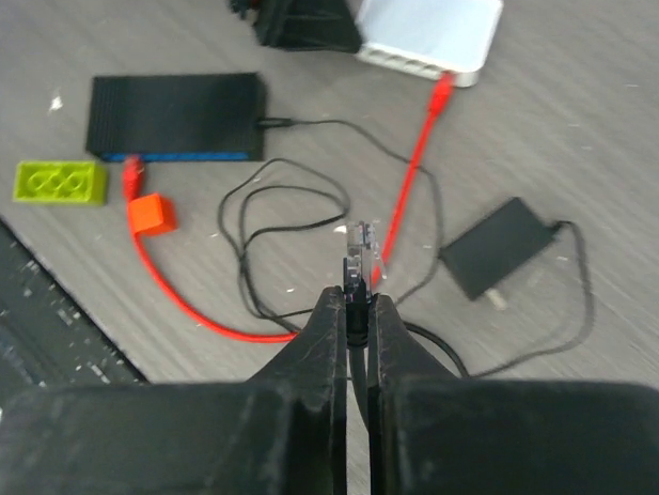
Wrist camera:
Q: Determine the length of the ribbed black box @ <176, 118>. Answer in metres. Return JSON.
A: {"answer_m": 0.141}
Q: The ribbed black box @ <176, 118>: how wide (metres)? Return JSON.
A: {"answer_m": 0.069}
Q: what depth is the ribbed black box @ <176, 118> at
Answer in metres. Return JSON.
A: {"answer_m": 0.362}
